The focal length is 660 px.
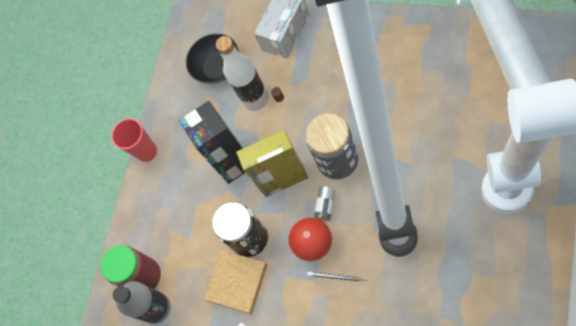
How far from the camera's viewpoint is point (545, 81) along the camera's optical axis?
85.1 cm

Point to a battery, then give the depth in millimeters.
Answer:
[324,204], 1292 millimeters

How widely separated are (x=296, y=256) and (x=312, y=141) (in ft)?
0.728

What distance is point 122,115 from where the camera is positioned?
2348mm

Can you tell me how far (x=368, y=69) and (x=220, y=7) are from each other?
33.68 inches

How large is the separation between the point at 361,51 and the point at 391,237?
1.623ft

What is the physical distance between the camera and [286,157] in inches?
48.27

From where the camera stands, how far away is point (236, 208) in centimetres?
121.9

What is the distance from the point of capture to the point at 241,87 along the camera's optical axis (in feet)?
4.379

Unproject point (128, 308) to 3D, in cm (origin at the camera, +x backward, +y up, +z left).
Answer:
(-119.6, -26.5, 29.1)

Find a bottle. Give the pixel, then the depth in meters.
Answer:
(242, 76), 1.301 meters

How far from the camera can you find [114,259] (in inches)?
48.97

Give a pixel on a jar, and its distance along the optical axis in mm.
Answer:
(332, 146), 1207 mm

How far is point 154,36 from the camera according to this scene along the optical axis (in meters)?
2.438

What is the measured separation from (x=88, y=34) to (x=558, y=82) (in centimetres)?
202.8

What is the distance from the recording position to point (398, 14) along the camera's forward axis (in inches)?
56.80

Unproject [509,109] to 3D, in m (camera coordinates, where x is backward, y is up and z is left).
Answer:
(-0.881, 0.070, -0.290)

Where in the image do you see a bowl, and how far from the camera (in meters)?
(207, 60), 1.500 meters
